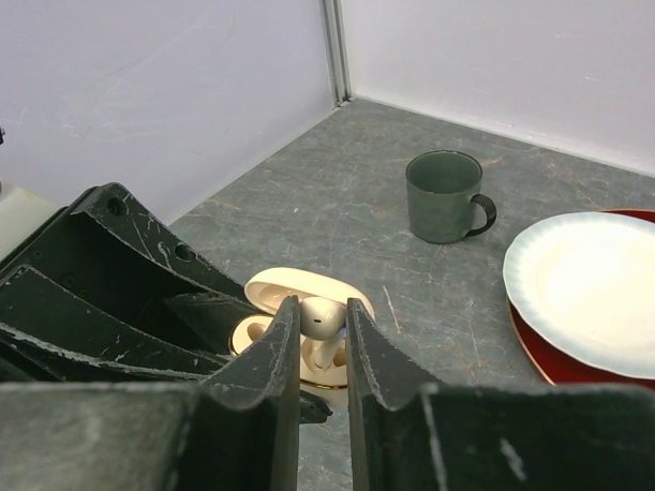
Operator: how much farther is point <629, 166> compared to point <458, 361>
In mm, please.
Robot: 187
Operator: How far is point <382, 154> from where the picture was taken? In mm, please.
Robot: 705
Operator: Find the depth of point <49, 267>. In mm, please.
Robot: 157
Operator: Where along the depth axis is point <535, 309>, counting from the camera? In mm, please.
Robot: 406
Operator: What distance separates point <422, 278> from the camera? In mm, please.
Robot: 506
